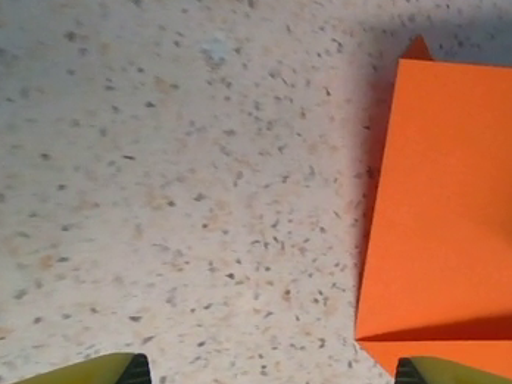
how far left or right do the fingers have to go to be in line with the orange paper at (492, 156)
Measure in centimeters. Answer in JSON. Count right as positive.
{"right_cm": 7.5}
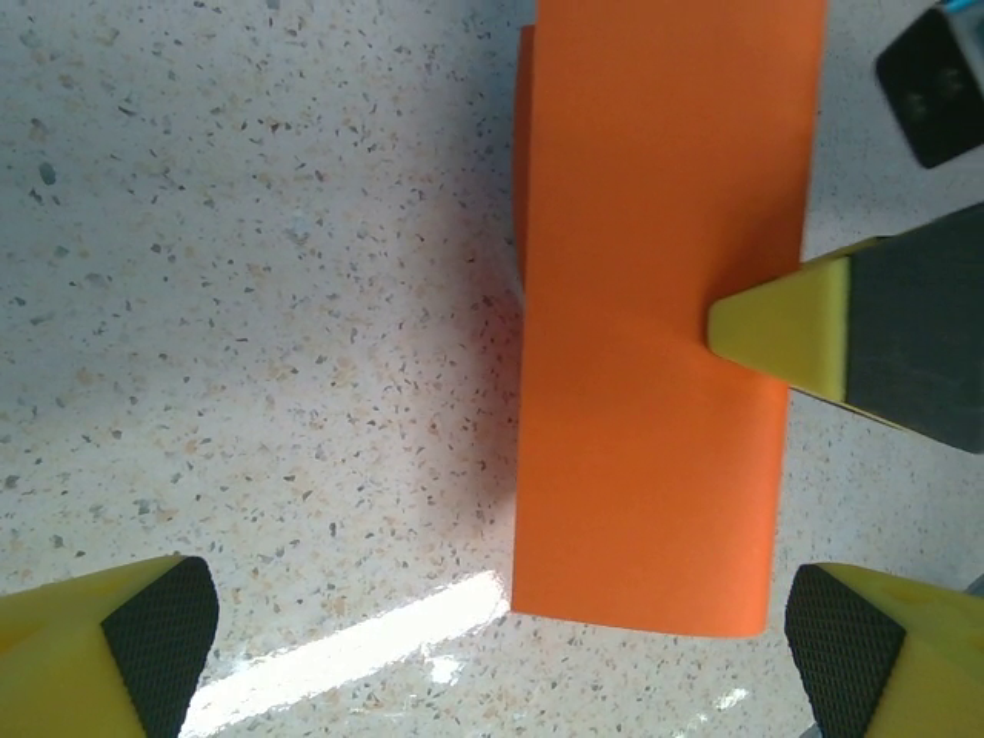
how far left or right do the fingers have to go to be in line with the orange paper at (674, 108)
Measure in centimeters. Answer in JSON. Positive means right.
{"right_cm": 4.9}
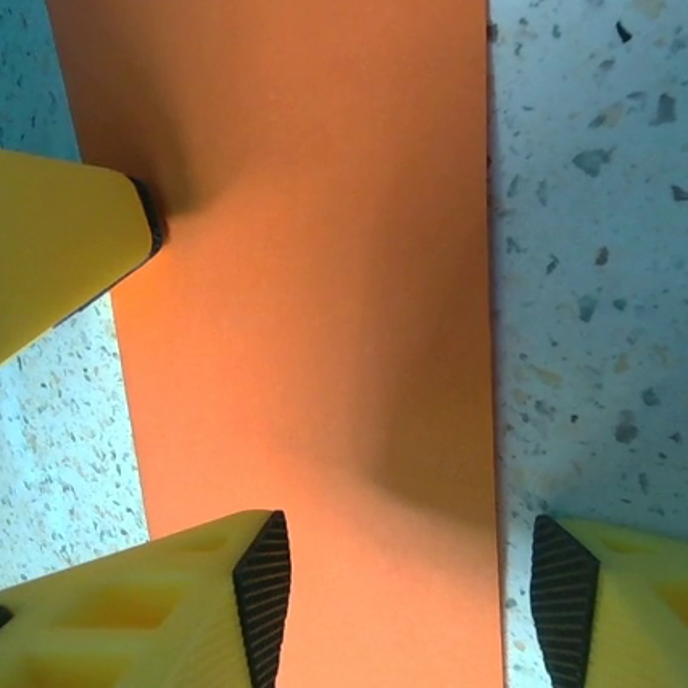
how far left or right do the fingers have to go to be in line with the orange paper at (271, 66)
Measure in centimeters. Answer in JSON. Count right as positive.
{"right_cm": -2.3}
